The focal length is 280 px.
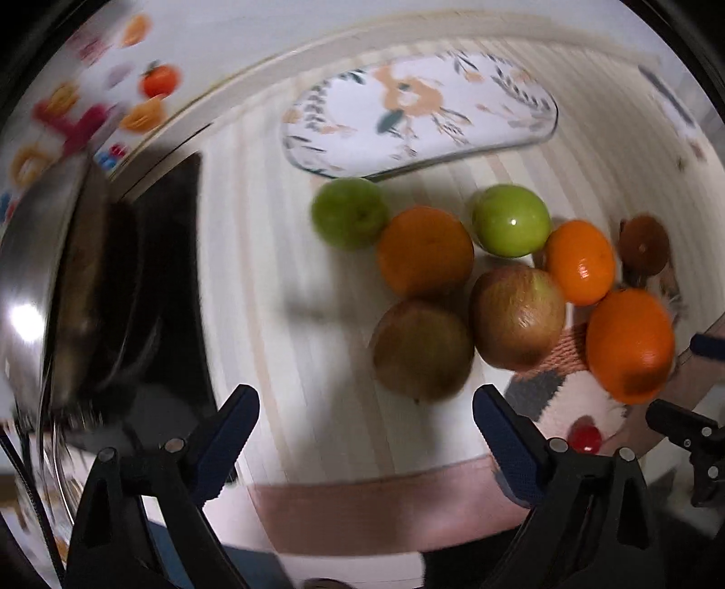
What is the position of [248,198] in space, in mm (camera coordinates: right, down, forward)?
(-119, -113, 254)

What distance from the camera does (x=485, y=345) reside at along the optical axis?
14.9 cm

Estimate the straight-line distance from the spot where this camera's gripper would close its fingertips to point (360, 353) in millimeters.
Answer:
78

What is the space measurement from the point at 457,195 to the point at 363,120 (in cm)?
12.4

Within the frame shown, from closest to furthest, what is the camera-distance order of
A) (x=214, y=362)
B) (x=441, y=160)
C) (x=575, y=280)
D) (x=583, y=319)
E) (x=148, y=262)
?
(x=575, y=280)
(x=583, y=319)
(x=441, y=160)
(x=214, y=362)
(x=148, y=262)

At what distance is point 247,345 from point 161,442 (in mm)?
190

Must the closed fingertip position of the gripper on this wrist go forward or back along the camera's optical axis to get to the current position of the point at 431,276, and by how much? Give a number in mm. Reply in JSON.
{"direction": "forward", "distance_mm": 35}

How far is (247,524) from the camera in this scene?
0.682 feet

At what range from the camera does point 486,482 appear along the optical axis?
173 millimetres

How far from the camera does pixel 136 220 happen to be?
0.717 ft

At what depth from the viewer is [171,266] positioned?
26.3cm

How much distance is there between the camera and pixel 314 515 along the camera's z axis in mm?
197

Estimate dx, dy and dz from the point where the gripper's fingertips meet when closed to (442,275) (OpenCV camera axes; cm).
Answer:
(4.8, -5.5, 3.5)

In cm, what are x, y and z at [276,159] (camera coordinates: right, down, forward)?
(-9.3, -15.8, 25.5)

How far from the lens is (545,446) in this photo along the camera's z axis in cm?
6.1

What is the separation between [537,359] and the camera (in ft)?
0.453

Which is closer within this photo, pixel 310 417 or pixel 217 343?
pixel 310 417

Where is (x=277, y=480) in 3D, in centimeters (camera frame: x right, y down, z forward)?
(-7.9, 15.7, 20.8)

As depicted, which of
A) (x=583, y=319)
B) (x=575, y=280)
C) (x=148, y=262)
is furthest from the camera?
(x=148, y=262)

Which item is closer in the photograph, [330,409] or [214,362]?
[330,409]

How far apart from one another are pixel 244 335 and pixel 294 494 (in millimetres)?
153

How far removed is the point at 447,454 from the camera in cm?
18.4

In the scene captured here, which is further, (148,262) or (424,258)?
(148,262)

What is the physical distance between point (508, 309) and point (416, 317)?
52mm

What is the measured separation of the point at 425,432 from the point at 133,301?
0.298 m

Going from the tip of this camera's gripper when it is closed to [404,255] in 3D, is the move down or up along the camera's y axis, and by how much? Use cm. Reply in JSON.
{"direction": "up", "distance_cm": 6.6}

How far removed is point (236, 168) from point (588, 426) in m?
0.431
